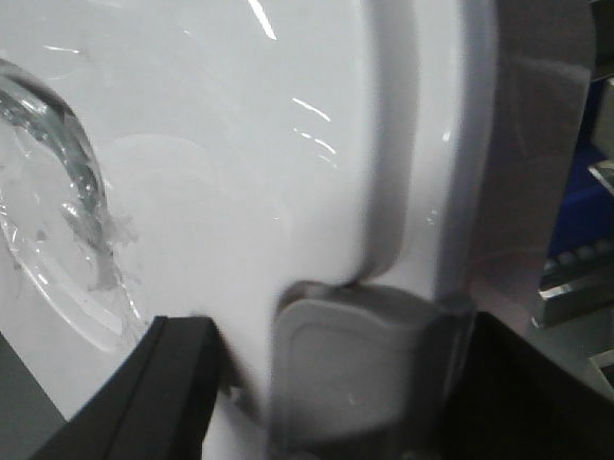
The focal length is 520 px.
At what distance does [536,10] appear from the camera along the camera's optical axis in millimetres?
70

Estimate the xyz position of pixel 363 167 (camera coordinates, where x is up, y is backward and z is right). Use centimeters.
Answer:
(0.9, -7.2, 0.8)

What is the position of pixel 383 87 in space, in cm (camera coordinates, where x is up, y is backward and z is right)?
(1.9, -6.7, 1.0)

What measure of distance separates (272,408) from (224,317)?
0.021 metres

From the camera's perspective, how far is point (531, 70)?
72 millimetres

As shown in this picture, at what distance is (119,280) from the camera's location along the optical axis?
0.495ft

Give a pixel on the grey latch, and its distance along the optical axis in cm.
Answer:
(351, 376), 8.3 cm

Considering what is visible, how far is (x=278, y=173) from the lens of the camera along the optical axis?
8.1 cm

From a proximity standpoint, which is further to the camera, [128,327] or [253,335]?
[128,327]

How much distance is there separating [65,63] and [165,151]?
4.0cm

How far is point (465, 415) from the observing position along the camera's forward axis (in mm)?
91

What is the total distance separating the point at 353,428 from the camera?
3.55 inches

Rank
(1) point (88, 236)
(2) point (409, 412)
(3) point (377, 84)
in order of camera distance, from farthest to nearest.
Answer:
(1) point (88, 236)
(2) point (409, 412)
(3) point (377, 84)

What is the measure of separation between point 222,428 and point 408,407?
61 mm

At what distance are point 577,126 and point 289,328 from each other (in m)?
0.060

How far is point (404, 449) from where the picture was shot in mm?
92

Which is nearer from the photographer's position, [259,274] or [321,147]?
[321,147]

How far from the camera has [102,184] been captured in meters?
0.134
